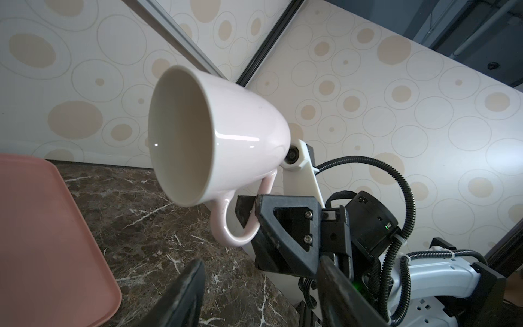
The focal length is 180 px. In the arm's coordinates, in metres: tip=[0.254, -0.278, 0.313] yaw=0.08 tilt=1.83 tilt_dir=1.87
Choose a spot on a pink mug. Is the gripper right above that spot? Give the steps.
Pink mug: at (220, 134)
Where the gripper would land: below the picture
Error right in the picture ≈ -0.056 m
Error up in the picture ≈ 0.008 m
Picture right, in the arm's axes = (cos(yaw), sin(yaw)) = (cos(0.08), sin(0.08)) = (0.997, 0.080)
Picture up, in the arm's axes = (-sin(yaw), cos(yaw)) = (-0.080, 0.997)
Move = error right × picture right + error up × picture up = -0.056 × (0.997, 0.080) + 0.008 × (-0.080, 0.997) = (-0.056, 0.003) m
Goal = tip + move = (0.254, -0.278) + (-0.056, 0.003) = (0.198, -0.275) m
Distance to move = √((-0.056)² + 0.003²) = 0.056 m
Lined up (within 0.02 m)? 0.056 ≥ 0.02, so no
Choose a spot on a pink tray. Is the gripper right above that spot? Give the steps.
Pink tray: at (58, 286)
Where the gripper would land: below the picture
Error right in the picture ≈ -0.142 m
Error up in the picture ≈ 0.166 m
Picture right, in the arm's axes = (cos(yaw), sin(yaw)) = (cos(0.08), sin(0.08)) = (0.997, 0.080)
Picture up, in the arm's axes = (-sin(yaw), cos(yaw)) = (-0.080, 0.997)
Move = error right × picture right + error up × picture up = -0.142 × (0.997, 0.080) + 0.166 × (-0.080, 0.997) = (-0.155, 0.154) m
Goal = tip + move = (0.254, -0.278) + (-0.155, 0.154) = (0.099, -0.124) m
Distance to move = √((-0.155)² + 0.154²) = 0.218 m
Lined up (within 0.02 m)? 0.218 ≥ 0.02, so no
